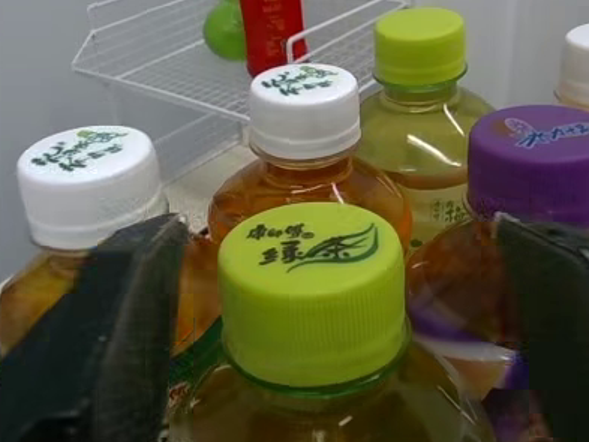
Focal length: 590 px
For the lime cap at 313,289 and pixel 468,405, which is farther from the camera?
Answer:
pixel 468,405
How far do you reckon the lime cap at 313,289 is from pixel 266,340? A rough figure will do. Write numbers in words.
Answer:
one centimetre
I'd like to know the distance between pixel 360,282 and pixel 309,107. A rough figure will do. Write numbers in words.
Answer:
seven centimetres
